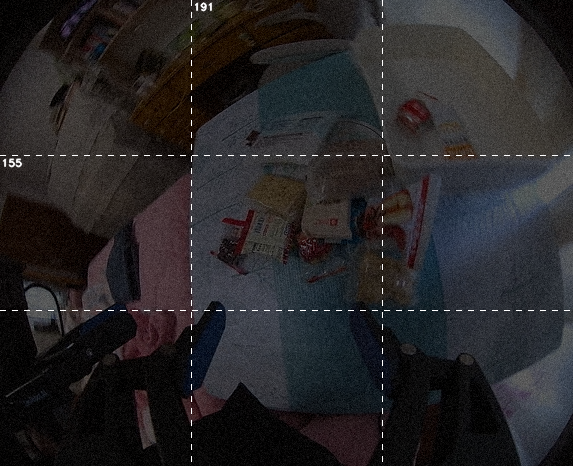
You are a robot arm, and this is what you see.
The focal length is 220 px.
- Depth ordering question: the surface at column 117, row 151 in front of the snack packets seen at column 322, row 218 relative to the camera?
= no
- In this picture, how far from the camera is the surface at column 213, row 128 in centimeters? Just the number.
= 50.1
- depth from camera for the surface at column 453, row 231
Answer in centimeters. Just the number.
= 22.1
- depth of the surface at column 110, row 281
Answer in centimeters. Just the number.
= 88.3
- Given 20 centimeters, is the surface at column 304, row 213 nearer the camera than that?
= no
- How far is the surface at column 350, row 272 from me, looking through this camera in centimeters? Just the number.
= 27.6
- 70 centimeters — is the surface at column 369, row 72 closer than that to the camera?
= yes
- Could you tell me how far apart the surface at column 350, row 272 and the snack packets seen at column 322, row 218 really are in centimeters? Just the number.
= 7.9
